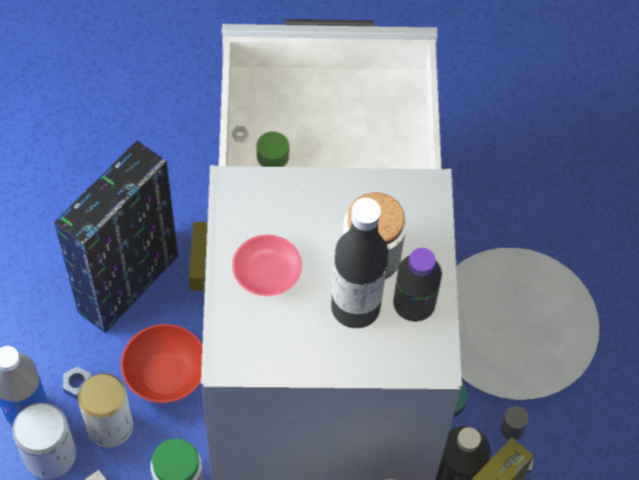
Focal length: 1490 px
Q1. Which one's nearer, the bottle at (359, 268) or point (635, 67)?
A1. bottle at (359, 268)

Q2. what depth is the nut at (71, 377) at
Report lengths in m. Leave out the unit.
A2. 2.16

Q3. Estimate how far from the lens the bowl at (267, 265) is. Report lengths in m. Leave out the unit.
A3. 1.81

